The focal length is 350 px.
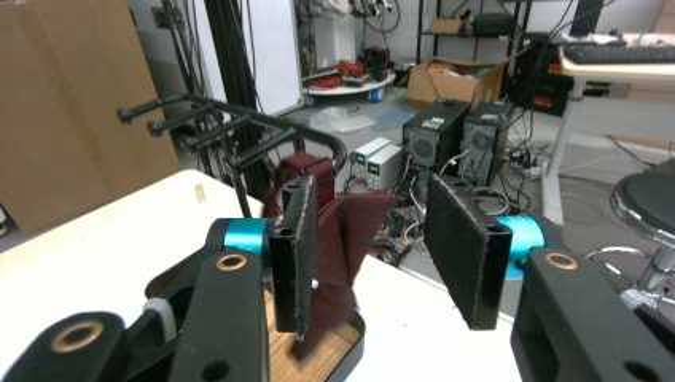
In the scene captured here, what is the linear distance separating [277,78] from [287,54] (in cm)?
17.0

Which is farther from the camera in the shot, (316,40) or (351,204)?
(316,40)

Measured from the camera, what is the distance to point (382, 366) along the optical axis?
0.909 ft

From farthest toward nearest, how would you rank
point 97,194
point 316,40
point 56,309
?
point 316,40 → point 97,194 → point 56,309

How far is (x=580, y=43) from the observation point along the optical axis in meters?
1.15

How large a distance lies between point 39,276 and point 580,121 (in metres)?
1.75

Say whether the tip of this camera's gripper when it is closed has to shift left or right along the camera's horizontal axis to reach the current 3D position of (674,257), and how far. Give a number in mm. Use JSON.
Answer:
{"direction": "right", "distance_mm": 834}

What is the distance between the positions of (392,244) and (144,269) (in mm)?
1043

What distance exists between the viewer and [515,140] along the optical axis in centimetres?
204.3

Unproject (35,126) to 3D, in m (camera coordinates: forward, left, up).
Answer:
(1.416, 1.242, 0.263)

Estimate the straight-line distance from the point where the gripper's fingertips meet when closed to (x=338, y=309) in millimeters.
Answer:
97

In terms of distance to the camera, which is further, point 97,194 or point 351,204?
point 97,194

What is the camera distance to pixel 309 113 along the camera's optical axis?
2724 millimetres

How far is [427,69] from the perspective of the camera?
8.279 ft

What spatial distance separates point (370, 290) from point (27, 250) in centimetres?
44.8

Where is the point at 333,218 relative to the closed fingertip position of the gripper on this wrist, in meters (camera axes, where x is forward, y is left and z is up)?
(0.051, 0.011, -0.007)

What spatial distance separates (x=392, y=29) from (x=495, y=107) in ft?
6.12

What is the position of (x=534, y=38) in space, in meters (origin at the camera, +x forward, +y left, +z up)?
(2.238, -1.283, 0.987)

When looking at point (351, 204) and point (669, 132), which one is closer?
point (351, 204)

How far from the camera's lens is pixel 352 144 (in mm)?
2183

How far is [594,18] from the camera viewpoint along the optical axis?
1.25 metres

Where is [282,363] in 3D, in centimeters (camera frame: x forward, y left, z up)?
(27.4, 4.3, -13.8)

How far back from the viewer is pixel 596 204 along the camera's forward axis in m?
1.50

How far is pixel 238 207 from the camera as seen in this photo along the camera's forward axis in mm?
507

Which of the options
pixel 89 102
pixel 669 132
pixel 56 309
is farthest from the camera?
pixel 89 102

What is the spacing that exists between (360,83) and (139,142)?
1727mm

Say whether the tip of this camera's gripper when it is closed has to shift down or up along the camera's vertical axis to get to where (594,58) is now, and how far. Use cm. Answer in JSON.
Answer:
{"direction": "up", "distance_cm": 39.8}
